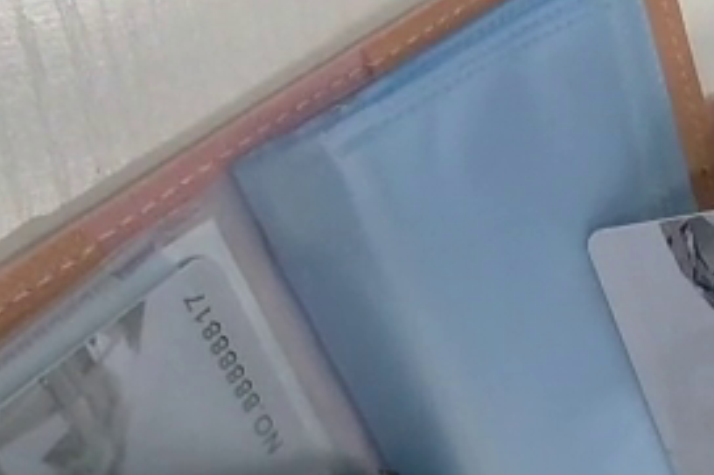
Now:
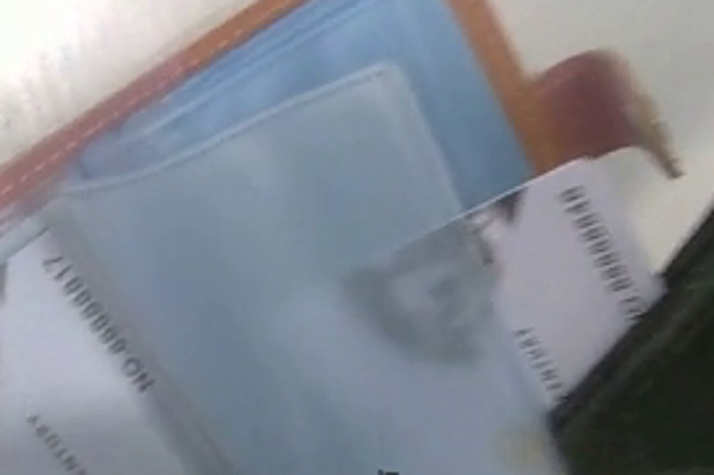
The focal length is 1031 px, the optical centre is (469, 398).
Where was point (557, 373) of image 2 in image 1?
moved
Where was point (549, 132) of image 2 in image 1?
out of view
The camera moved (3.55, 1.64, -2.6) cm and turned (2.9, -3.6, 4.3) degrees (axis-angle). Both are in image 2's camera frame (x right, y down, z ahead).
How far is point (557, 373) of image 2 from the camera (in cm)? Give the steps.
Match in image 1: it moved, so can't triangulate
Depth ≈ 15.5 cm
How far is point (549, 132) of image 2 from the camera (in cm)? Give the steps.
Match in image 1: out of view, so can't triangulate
Depth ≈ 20.2 cm
